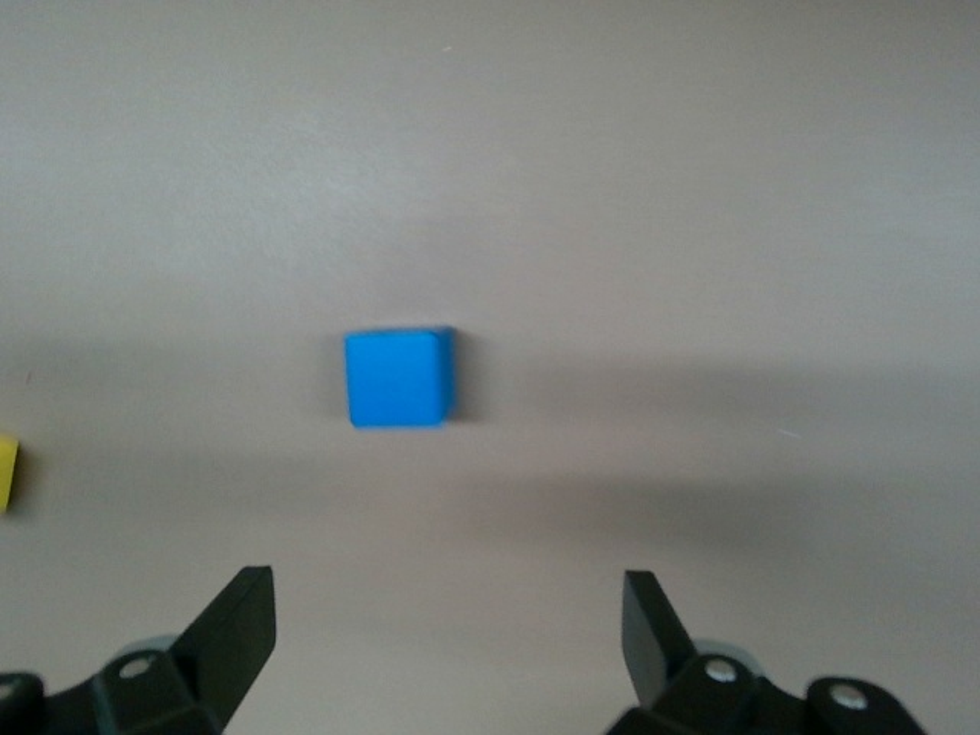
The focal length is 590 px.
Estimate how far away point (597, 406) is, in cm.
35.3
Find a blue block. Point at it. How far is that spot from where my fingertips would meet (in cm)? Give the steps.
Where the fingertips would meet: at (454, 585), depth ≈ 16.4 cm
Blue block: at (400, 368), depth ≈ 30.2 cm
Forward = object depth - fingertip depth = 30.2 - 16.4 = 13.8 cm
Right of the fingertips ≈ -3.7 cm
Down from the fingertips ≈ -6.1 cm
Distance = √(forward² + right² + down²) = √(13.8² + (-3.7)² + (-6.1)²) = 15.5 cm
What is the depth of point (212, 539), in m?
0.389
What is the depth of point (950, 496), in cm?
34.3
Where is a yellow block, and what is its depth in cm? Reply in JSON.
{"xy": [8, 444], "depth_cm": 38.6}
